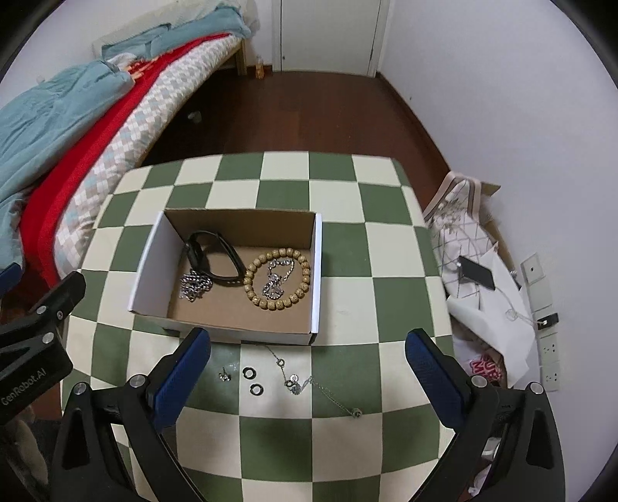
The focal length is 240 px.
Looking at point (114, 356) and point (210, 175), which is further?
point (210, 175)

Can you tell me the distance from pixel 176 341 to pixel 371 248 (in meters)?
0.27

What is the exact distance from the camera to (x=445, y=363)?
75 millimetres

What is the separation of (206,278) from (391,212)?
0.868 ft

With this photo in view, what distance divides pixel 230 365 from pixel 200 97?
6.207ft

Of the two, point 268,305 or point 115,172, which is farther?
point 115,172

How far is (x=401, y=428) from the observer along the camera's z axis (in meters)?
0.20

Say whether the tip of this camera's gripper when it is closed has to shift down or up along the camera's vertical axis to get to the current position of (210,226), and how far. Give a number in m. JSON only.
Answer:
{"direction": "up", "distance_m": 0.078}

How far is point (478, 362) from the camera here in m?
0.49

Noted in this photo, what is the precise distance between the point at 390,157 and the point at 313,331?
3.748ft

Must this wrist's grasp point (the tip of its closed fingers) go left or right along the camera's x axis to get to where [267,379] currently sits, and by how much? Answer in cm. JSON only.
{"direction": "left", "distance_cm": 4.3}

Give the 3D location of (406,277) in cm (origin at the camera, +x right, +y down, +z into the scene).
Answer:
(12.5, 1.9, 28.2)

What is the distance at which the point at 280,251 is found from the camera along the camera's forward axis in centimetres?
27.9

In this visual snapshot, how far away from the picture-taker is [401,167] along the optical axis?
380mm

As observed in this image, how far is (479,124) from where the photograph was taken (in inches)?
26.14

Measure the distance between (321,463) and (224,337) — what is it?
0.561ft

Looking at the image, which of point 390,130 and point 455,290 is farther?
point 390,130

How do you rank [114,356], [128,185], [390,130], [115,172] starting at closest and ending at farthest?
[114,356] < [128,185] < [115,172] < [390,130]

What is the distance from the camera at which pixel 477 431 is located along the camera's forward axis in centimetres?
4.1

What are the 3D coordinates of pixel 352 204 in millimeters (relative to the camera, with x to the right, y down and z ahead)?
(64, -83, 330)

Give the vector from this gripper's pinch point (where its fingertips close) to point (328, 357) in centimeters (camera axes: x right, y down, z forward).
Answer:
(2.1, 6.3, 10.7)

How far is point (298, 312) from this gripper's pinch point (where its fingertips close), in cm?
12.8

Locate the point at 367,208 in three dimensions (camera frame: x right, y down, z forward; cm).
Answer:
(8.6, -7.8, 32.8)

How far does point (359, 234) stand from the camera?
1.006ft

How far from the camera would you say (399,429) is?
0.20 meters

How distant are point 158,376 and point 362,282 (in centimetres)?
24.2

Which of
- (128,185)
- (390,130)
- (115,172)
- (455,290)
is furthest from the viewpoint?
(390,130)
